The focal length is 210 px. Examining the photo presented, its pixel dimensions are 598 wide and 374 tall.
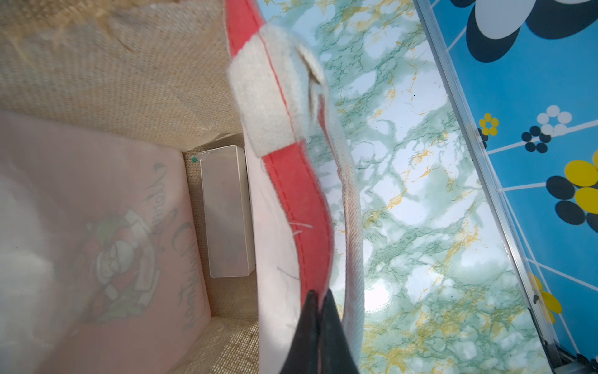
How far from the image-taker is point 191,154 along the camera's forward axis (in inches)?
10.94

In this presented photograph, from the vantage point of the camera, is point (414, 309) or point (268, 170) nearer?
point (268, 170)

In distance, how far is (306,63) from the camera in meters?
0.079

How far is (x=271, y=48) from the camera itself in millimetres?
73

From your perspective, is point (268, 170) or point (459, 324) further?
point (459, 324)

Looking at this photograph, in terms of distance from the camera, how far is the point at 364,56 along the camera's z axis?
30.6 centimetres

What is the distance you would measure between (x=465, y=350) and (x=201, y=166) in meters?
0.421

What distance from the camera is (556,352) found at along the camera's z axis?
29.0 centimetres

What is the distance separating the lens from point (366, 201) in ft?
0.962

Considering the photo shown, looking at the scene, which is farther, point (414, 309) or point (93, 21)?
point (414, 309)

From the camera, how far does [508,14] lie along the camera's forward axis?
0.243 m

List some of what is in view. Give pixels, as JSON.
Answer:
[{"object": "white rectangular box", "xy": [226, 210]}]

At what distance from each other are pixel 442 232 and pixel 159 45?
1.126 ft

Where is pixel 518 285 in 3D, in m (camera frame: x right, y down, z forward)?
(0.285, 0.131, 0.285)

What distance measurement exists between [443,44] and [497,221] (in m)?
0.259

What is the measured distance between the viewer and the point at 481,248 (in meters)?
0.288

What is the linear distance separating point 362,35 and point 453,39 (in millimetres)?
141

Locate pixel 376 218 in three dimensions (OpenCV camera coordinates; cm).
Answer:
(9.4, 4.6, 29.1)
